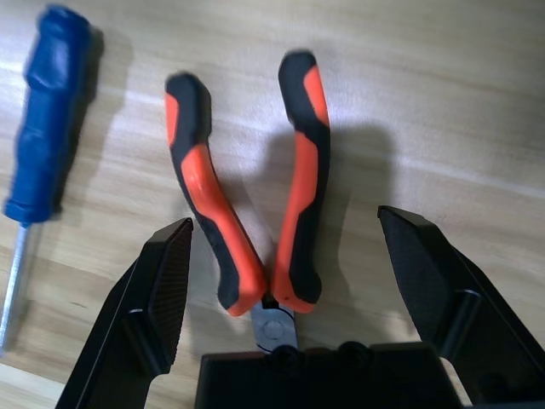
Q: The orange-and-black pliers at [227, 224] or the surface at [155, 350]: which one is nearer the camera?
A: The surface at [155, 350]
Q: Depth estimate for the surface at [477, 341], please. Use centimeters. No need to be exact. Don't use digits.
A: Eight centimetres
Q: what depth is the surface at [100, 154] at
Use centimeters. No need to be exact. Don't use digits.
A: Fifteen centimetres
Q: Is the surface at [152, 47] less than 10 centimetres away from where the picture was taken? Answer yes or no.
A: No
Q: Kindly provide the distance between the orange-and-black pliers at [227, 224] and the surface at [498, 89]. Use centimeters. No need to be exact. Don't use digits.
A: Twelve centimetres
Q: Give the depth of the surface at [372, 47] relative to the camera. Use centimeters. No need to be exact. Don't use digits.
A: Fourteen centimetres
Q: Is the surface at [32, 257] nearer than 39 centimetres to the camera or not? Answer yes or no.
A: Yes
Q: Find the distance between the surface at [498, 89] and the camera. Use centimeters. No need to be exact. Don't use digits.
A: Thirteen centimetres
